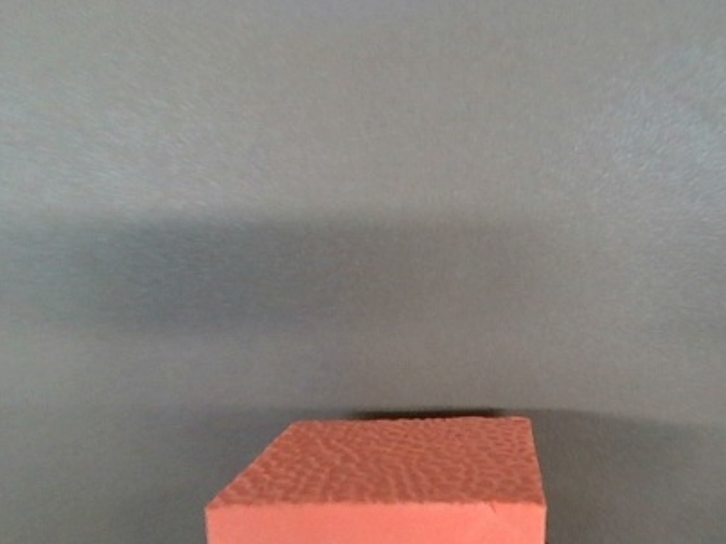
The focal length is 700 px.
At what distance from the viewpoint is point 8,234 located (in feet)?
0.683

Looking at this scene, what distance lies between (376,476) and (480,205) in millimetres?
79

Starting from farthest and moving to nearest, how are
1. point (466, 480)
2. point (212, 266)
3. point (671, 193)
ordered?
point (212, 266) → point (671, 193) → point (466, 480)

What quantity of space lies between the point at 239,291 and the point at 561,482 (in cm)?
10.2

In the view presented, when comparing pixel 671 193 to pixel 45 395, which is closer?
pixel 671 193

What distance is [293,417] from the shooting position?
19.4 cm

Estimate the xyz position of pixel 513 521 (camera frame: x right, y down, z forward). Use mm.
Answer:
(25, 41, 111)

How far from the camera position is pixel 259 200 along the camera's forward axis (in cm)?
19.1

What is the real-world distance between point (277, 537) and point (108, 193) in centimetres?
12.0

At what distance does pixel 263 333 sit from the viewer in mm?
194

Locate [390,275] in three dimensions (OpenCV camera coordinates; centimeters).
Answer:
(0.8, 0.1, 18.5)

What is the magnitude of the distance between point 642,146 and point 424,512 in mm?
109

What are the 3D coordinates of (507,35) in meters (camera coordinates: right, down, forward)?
(0.036, -0.059, 0.174)

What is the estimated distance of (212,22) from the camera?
19.0cm

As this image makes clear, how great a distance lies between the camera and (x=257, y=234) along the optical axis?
19.2 cm

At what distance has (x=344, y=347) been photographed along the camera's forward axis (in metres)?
0.190

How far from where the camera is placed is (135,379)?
0.667 feet

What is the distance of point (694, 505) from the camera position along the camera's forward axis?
0.173 m

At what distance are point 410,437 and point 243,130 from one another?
9.2 cm

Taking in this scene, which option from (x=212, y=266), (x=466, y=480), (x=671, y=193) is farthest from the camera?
(x=212, y=266)

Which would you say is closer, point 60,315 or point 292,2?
point 292,2

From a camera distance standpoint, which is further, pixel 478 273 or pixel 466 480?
pixel 478 273

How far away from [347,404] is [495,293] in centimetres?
5.1
